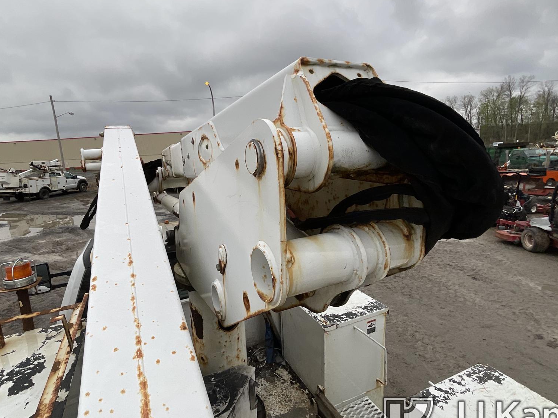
Q1. Depth estimate for the black hose bundle at [423, 153], please. [feet] Roughly is fine. Tell me briefly.
A1. Roughly 5 ft.

